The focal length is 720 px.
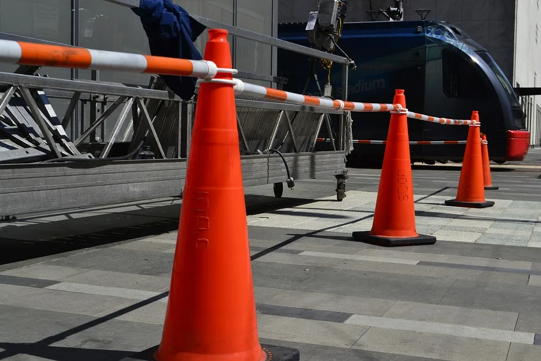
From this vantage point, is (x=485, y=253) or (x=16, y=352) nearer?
(x=16, y=352)

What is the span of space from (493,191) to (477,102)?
6531mm

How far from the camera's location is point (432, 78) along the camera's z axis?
19.5 m

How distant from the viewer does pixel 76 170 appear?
5809 millimetres

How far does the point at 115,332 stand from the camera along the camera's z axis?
12.4ft

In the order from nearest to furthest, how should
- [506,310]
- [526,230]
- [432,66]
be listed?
[506,310]
[526,230]
[432,66]

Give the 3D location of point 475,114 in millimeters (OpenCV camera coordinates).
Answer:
(3061, -989, 10688)

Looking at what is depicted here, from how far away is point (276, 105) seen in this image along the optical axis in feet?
30.1

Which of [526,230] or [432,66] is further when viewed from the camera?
[432,66]

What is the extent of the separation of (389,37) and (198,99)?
17.5 m

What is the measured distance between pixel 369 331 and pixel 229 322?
1.15m

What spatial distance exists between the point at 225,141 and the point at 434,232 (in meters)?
5.06

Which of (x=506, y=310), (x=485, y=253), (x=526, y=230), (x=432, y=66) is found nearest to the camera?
(x=506, y=310)

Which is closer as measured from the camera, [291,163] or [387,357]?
[387,357]

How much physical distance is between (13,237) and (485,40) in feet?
117

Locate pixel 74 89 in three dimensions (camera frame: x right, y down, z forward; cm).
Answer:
(-162, -75, 591)

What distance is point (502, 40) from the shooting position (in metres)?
38.6

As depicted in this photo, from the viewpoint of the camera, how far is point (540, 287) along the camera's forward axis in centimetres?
509

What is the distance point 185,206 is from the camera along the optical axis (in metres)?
3.14

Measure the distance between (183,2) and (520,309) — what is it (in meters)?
10.1

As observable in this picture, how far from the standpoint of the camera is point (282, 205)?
34.3 ft

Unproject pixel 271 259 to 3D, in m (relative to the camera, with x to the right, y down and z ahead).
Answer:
(0.01, 0.66, 5.99)

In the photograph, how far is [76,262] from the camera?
18.8ft
